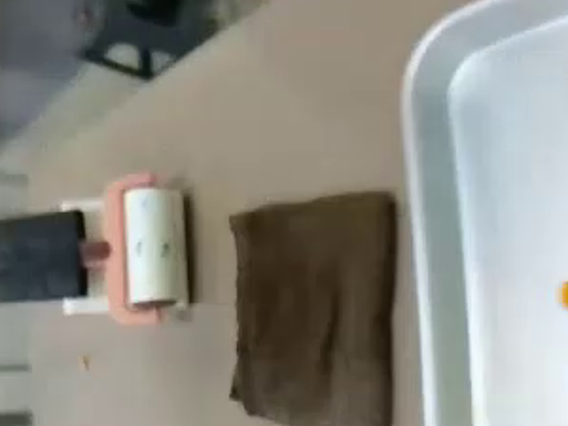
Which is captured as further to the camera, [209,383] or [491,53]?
[209,383]

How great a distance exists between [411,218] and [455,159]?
47 mm

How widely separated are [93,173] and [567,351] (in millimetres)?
611

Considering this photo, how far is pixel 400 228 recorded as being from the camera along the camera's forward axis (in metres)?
0.429

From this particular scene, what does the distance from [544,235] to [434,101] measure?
10.6 centimetres

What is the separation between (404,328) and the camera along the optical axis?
41.8cm

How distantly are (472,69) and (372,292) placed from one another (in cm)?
15.2

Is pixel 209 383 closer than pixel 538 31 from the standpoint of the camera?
No

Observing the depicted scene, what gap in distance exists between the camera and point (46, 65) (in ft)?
10.894

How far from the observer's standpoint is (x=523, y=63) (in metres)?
0.370

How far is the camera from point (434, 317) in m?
0.373

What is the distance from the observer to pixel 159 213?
596 millimetres

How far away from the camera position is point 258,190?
21.49 inches

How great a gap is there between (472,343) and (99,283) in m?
0.356

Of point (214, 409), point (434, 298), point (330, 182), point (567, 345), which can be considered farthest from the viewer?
point (214, 409)

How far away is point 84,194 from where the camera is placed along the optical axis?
0.817 m

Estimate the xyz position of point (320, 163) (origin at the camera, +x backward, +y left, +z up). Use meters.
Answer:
(-0.494, -0.026, 0.036)

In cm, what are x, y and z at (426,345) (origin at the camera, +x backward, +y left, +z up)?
(-36.9, -7.9, -7.1)

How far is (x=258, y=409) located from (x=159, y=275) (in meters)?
0.148

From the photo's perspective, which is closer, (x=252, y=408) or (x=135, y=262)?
(x=252, y=408)

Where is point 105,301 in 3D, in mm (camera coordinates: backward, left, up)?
(-601, 160, -77)

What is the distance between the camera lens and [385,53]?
17.87 inches

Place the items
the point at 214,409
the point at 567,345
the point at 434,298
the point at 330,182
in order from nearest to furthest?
the point at 567,345
the point at 434,298
the point at 330,182
the point at 214,409
